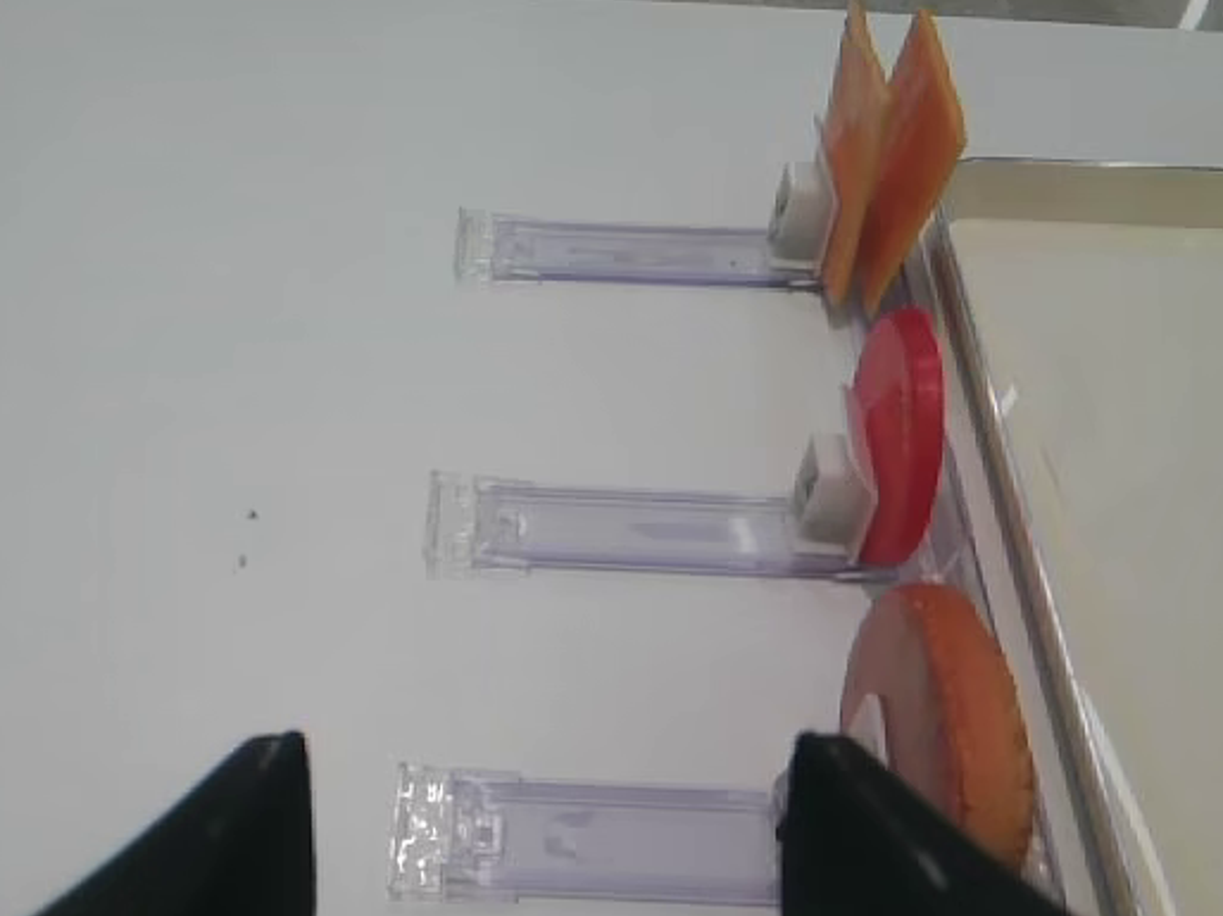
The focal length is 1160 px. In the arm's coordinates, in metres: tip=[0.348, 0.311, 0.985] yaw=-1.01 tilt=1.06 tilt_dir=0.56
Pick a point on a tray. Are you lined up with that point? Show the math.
Tray: at (1112, 300)
Where the gripper would land, going straight down: below the picture
Offset right in the picture: about 0.237 m
Offset up in the picture: about 0.316 m
Picture right, in the arm's axes = (cos(yaw), sin(yaw)) = (cos(-1.01), sin(-1.01)) = (0.532, -0.847)
Picture up, in the arm's axes = (-sin(yaw), cos(yaw)) = (0.847, 0.532)
Move = offset right * picture right + offset up * picture up = 0.237 * (0.532, -0.847) + 0.316 * (0.847, 0.532) = (0.394, -0.033) m
Goal = tip + move = (0.348, 0.311) + (0.394, -0.033) = (0.742, 0.278) m
Distance to move = sqrt(0.394^2 + (-0.033)^2) = 0.395 m
Lined up (within 0.02 m)? 0.395 >= 0.02, so no
